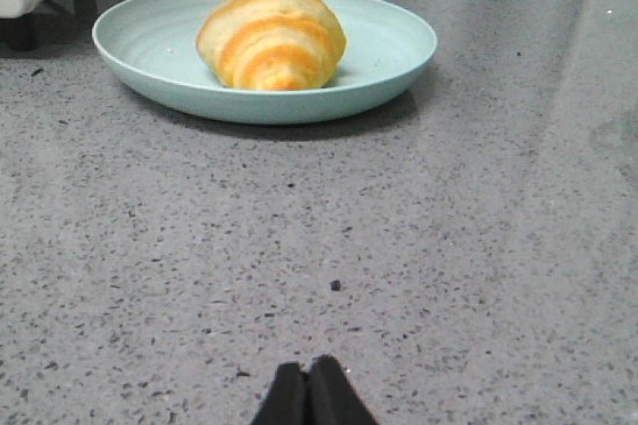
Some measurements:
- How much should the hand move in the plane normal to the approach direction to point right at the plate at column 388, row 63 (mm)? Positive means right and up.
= +54, +53
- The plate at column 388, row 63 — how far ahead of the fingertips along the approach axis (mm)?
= 291
